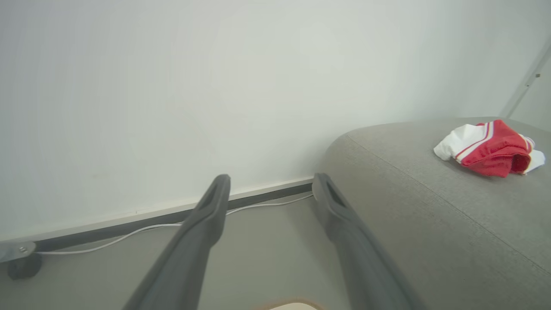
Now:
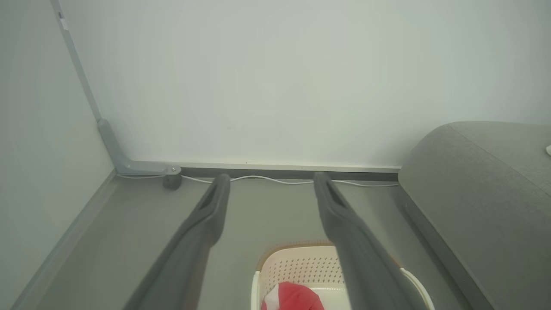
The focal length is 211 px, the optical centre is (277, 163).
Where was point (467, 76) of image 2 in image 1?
[355, 83]
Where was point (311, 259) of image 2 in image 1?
out of view
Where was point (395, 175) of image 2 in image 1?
[309, 185]
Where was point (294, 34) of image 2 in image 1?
[156, 49]
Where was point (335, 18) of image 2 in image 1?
[207, 28]
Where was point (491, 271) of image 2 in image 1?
[413, 283]
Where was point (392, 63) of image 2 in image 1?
[283, 76]
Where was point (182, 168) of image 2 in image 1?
[38, 243]
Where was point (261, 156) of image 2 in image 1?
[155, 200]
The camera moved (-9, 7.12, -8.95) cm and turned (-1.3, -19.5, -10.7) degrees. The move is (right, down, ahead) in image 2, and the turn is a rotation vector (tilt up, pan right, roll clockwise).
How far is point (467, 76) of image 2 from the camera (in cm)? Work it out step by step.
Same point in image 1: (355, 83)
Lens distortion: too large to triangulate
Depth by eye ≈ 62.4 cm
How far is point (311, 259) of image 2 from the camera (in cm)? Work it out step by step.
Same point in image 1: out of view, so can't triangulate
Depth by eye ≈ 46.2 cm
